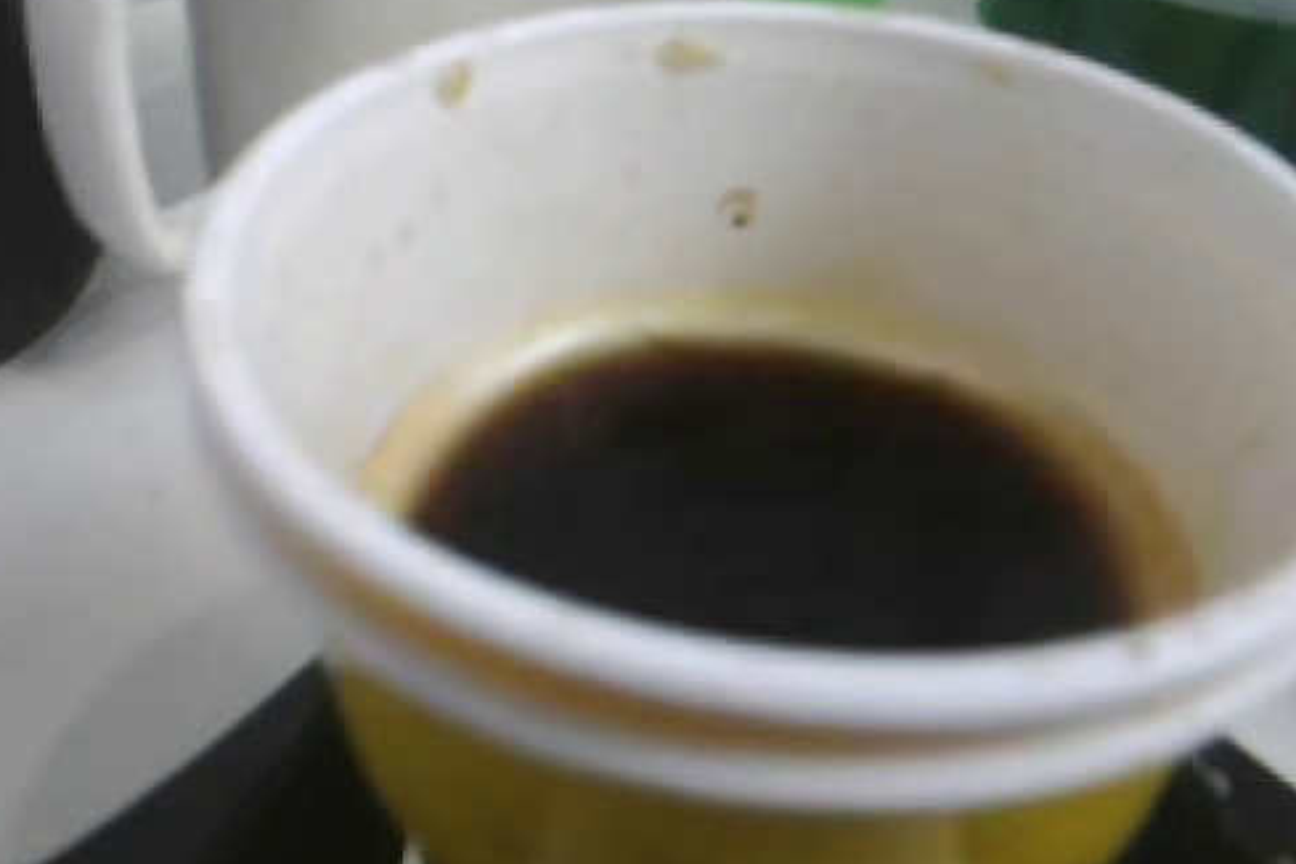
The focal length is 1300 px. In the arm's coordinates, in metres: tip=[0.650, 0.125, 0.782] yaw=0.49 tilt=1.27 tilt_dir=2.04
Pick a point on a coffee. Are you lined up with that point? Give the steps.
Coffee: at (764, 496)
Going straight down, the gripper lands at: (713, 766)
Error right in the picture: about 0.001 m
Error up in the picture: about 0.003 m
Picture right, in the arm's axes = (cos(yaw), sin(yaw)) = (cos(0.49), sin(0.49)) = (0.882, 0.471)
Picture up, in the arm's axes = (-sin(yaw), cos(yaw)) = (-0.471, 0.882)
Move = error right * picture right + error up * picture up = 0.001 * (0.882, 0.471) + 0.003 * (-0.471, 0.882) = (-0.001, 0.003) m
New position = tip + move = (0.650, 0.125) + (-0.001, 0.003) = (0.649, 0.128) m
Length of the move = sqrt((-0.001)^2 + 0.003^2) = 0.003 m
Lined up (within 0.02 m)? 0.003 < 0.02, so yes
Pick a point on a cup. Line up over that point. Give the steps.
Cup: at (738, 854)
Going straight down, the gripper lands at: (713, 766)
Error right in the picture: about -0.003 m
Error up in the picture: about -0.036 m
Picture right, in the arm's axes = (cos(yaw), sin(yaw)) = (cos(0.49), sin(0.49)) = (0.882, 0.471)
Picture up, in the arm's axes = (-sin(yaw), cos(yaw)) = (-0.471, 0.882)
Move = error right * picture right + error up * picture up = -0.003 * (0.882, 0.471) + (-0.036) * (-0.471, 0.882) = (0.014, -0.033) m
New position = tip + move = (0.650, 0.125) + (0.014, -0.033) = (0.664, 0.092) m
Length of the move = sqrt(0.014^2 + (-0.033)^2) = 0.036 m
Already lined up (within 0.02 m)? 0.036 >= 0.02, so no
